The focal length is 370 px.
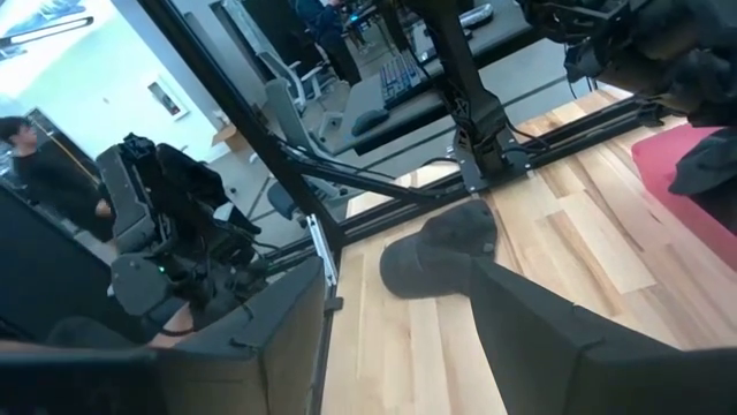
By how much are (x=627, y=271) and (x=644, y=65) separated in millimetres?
260

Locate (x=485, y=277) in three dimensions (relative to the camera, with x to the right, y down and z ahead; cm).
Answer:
(3.0, 1.7, 9.4)

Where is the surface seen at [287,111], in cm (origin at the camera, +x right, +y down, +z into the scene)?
(-47.5, -60.2, 227.4)

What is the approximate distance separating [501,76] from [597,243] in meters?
2.92

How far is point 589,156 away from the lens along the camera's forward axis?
655 mm

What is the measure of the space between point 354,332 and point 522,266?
289 mm

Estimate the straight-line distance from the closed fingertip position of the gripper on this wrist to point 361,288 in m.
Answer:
0.60

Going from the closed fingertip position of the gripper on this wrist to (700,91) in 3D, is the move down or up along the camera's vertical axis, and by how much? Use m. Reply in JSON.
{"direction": "up", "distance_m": 0.127}

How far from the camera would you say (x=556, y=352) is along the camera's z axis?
0.217 feet

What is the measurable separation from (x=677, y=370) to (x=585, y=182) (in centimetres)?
65.8

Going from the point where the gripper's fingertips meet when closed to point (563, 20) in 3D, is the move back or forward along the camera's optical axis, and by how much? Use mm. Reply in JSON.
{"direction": "forward", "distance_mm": 234}

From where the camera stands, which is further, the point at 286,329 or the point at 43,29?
the point at 43,29

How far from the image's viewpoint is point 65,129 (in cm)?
470.2

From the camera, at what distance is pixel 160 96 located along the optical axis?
4947 mm

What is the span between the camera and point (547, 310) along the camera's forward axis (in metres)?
0.07

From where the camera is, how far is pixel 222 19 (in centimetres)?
440.9

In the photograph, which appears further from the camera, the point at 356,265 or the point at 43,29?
the point at 43,29

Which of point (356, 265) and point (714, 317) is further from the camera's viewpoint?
point (356, 265)

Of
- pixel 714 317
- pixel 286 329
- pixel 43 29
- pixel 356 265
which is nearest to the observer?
pixel 286 329

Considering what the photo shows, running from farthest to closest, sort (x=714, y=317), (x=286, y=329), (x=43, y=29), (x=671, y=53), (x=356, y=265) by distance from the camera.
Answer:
(x=43, y=29)
(x=356, y=265)
(x=714, y=317)
(x=671, y=53)
(x=286, y=329)

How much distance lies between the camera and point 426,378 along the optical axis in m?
0.50

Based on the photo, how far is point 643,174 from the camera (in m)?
0.55

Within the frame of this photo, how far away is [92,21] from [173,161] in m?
4.06

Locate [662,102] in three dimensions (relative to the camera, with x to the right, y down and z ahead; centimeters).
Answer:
(29.1, -10.6, 36.1)

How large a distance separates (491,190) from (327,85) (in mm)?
3640

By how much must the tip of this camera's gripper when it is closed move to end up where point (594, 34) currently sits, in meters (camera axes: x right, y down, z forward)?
(0.192, -0.173, 0.216)

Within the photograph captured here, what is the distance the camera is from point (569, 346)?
0.06m
